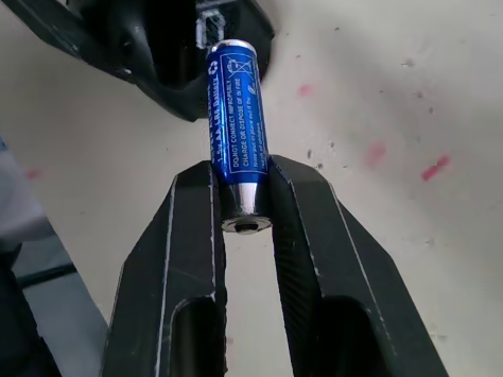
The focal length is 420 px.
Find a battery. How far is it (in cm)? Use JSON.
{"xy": [236, 106], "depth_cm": 10.1}
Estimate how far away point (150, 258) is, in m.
0.065
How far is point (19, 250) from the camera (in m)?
0.392
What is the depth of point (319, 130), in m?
0.166
